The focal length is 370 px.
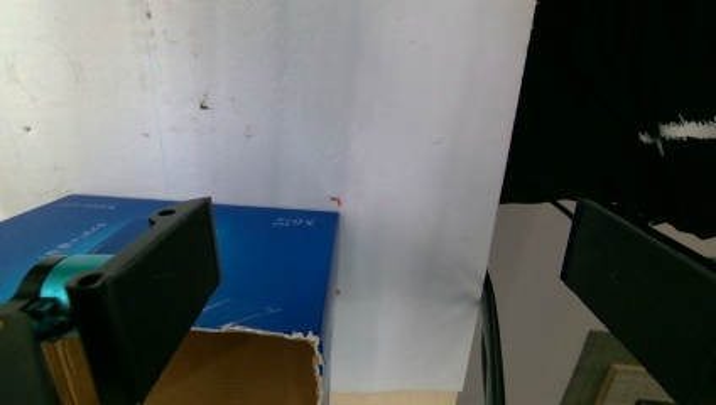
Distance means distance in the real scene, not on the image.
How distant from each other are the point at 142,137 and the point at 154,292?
0.29 m

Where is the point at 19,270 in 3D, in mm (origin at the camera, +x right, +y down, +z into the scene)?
(-194, 39, 209)

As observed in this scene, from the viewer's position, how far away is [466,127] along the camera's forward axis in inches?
12.13

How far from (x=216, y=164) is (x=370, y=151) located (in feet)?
0.44

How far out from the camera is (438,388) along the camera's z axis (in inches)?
15.98

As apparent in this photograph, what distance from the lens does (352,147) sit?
31.3 cm

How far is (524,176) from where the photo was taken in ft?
1.32

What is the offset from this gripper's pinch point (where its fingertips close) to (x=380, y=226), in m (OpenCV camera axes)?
(0.011, 0.015, 0.225)

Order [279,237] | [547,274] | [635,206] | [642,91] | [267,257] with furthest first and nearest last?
[547,274] > [635,206] > [642,91] > [279,237] > [267,257]

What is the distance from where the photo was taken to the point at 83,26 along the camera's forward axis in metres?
0.28

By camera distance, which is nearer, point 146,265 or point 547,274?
point 146,265

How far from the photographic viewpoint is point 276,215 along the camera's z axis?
0.32 m

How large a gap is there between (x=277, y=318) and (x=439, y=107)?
0.686ft

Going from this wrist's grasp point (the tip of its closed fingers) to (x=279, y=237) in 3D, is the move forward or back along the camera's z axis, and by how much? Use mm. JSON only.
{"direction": "forward", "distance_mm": 165}

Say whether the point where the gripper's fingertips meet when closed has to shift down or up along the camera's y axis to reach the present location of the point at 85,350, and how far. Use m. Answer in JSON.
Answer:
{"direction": "down", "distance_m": 0.017}

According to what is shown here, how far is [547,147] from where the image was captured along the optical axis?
38.0 cm

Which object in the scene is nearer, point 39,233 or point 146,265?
point 146,265

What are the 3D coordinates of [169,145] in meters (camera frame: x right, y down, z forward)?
(-0.162, -0.049, 0.313)

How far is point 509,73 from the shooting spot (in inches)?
11.56

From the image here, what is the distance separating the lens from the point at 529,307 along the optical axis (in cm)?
104.7

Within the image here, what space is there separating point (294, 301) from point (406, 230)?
159mm

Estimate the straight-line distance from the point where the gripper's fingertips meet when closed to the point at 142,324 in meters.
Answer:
0.07

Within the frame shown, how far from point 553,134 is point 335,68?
23.6cm

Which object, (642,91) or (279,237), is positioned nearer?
(279,237)

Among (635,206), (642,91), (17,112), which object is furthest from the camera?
(635,206)

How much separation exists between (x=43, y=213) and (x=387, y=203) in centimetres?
27.6

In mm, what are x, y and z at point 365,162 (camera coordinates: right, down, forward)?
(6, -35, 318)
